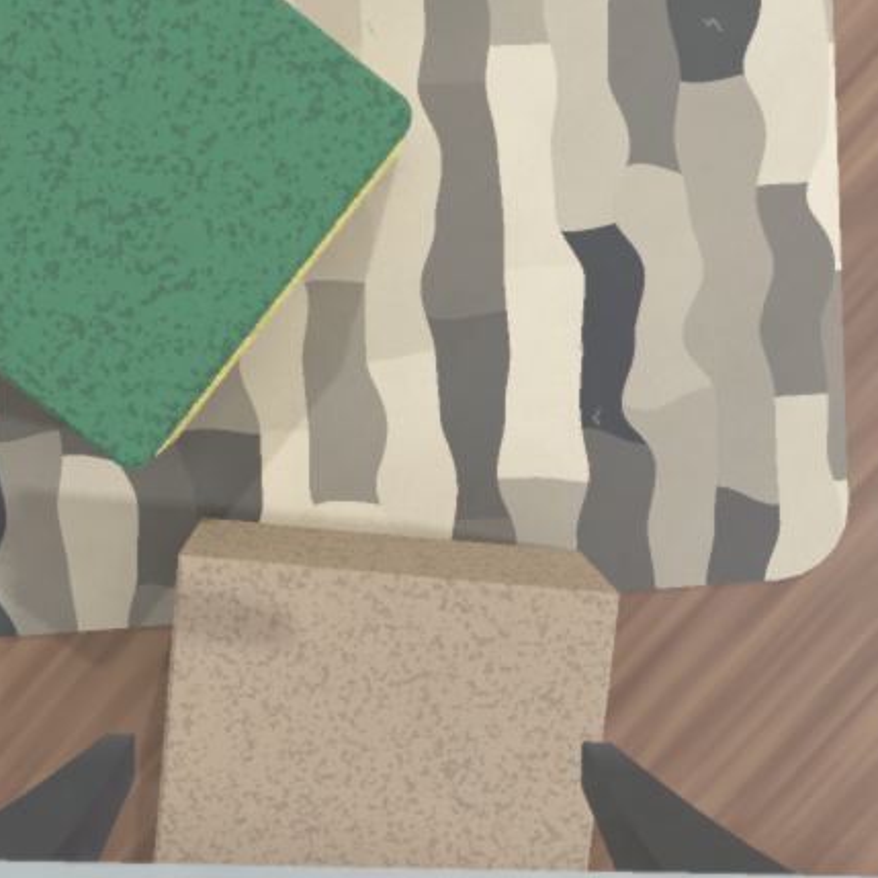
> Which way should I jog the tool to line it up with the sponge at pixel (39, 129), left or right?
left
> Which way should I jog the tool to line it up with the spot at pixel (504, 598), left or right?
right
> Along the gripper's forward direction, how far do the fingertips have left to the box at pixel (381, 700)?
roughly 3.5 centimeters
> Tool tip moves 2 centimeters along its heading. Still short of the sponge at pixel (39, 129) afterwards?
yes
